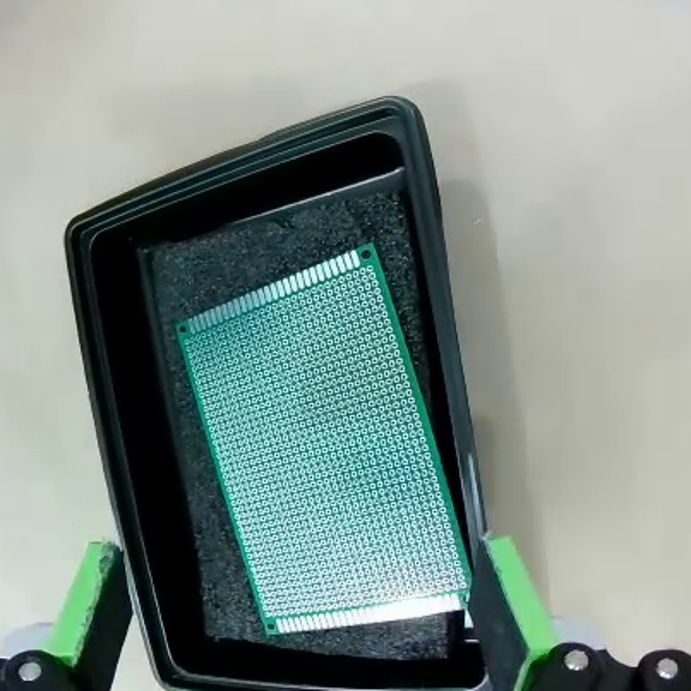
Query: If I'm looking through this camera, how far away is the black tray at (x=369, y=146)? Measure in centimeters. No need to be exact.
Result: Approx. 18 cm.
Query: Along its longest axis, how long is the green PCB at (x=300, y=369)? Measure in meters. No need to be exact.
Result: Approx. 0.12 m.
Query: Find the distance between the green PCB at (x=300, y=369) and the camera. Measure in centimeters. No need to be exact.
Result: Approx. 21 cm.
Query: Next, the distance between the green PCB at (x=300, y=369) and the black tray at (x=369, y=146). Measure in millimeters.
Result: Approx. 76 mm.
